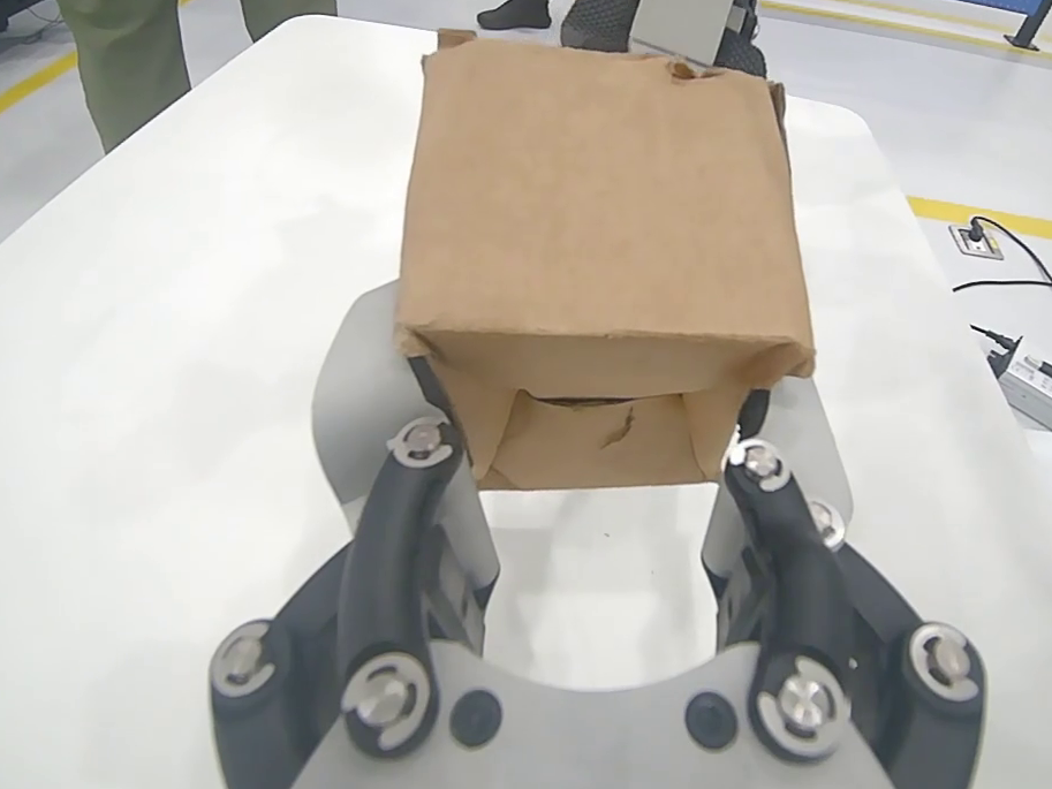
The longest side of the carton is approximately 4.3 inches.
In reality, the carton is 2.9 inches wide.
